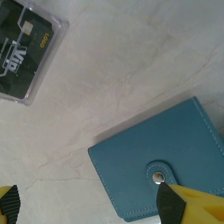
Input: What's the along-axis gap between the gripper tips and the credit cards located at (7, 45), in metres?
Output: about 0.142 metres
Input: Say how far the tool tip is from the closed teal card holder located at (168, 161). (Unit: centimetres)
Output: about 9.3 centimetres
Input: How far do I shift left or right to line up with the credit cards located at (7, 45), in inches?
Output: left 3.2 inches
